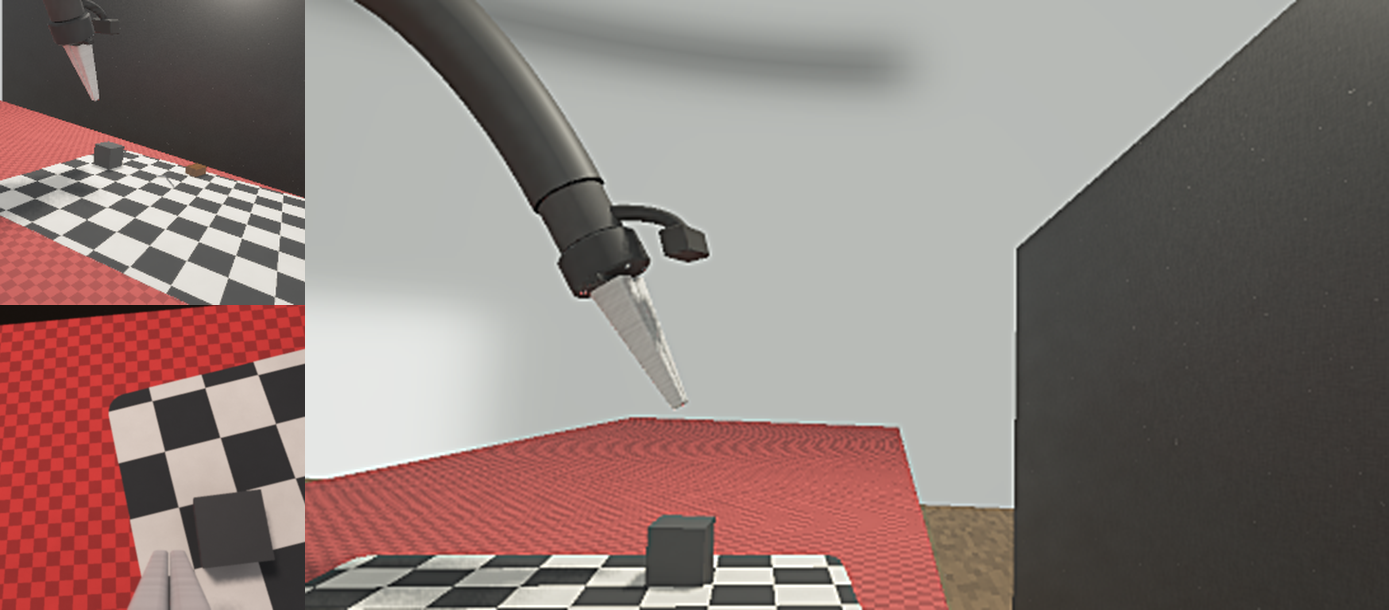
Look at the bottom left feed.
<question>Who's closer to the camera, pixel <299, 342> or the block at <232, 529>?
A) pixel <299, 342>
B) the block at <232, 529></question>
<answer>B</answer>
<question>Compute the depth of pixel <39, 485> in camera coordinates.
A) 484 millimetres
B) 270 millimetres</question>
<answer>B</answer>
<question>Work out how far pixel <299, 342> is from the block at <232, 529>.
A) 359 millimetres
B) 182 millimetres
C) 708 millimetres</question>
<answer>B</answer>
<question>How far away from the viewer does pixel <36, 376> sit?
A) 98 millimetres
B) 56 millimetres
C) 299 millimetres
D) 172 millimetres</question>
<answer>C</answer>
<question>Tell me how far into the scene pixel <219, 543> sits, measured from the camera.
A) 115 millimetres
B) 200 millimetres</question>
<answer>B</answer>
